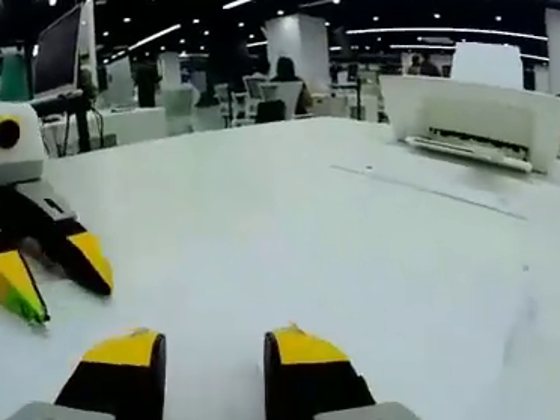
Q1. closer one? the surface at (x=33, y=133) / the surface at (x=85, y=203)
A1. the surface at (x=33, y=133)

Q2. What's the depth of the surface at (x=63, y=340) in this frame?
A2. 125 mm

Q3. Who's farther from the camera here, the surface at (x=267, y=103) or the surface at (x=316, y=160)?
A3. the surface at (x=267, y=103)

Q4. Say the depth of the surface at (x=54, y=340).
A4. 123 mm

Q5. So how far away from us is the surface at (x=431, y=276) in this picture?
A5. 196 mm

